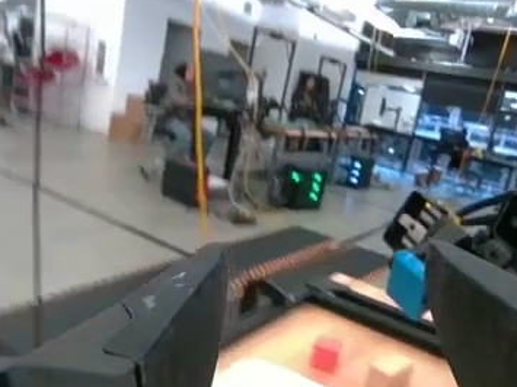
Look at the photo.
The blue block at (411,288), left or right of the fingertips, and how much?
Maybe 0.091 m right.
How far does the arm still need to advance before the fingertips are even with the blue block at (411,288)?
Roughly 0.223 m ahead of the tips.
